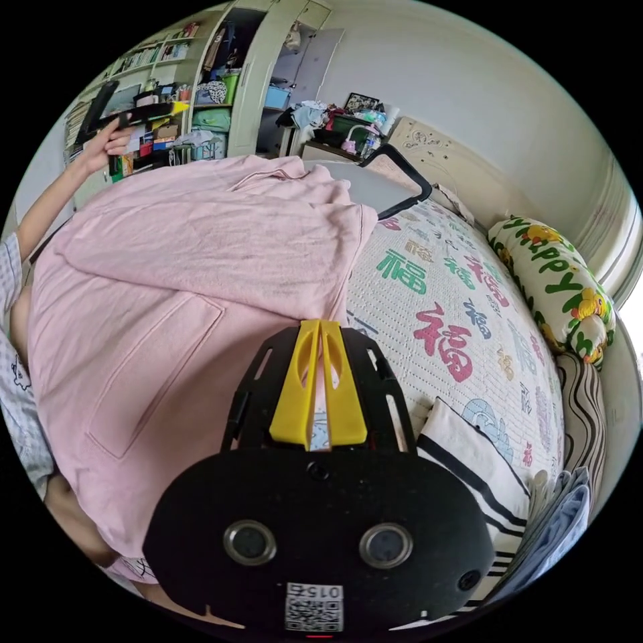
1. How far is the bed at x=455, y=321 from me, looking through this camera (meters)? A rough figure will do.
0.27 meters
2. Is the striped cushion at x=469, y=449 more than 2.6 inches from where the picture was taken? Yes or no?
Yes
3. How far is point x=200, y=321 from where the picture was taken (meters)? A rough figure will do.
0.14 meters
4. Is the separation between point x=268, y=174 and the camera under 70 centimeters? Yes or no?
Yes
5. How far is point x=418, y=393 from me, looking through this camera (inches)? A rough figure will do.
7 inches
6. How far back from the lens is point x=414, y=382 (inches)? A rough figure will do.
7 inches
